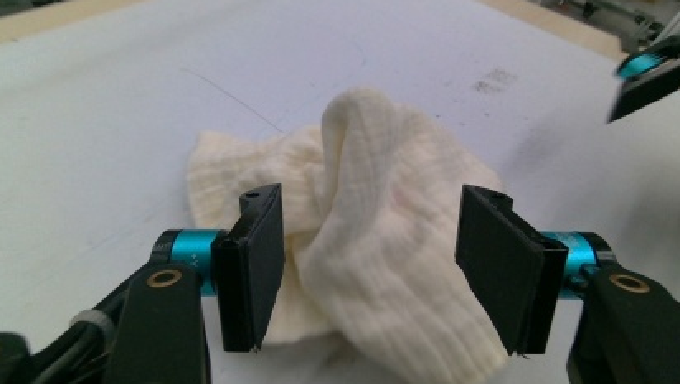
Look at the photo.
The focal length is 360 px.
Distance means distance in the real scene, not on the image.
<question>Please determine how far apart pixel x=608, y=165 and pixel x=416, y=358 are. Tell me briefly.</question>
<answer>Somewhere around 0.231 m.</answer>
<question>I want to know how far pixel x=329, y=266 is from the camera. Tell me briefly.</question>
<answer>Approximately 0.136 m.</answer>
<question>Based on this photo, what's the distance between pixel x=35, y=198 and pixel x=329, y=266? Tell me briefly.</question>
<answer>The distance is about 0.161 m.</answer>
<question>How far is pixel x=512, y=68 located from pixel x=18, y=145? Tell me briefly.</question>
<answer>Just about 0.366 m.</answer>
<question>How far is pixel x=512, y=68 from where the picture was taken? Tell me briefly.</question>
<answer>That's 0.320 m.</answer>
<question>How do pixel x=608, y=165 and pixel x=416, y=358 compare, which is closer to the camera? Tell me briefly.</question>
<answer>It's pixel x=416, y=358.</answer>
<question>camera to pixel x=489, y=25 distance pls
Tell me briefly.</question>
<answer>The camera is 0.364 m from pixel x=489, y=25.</answer>
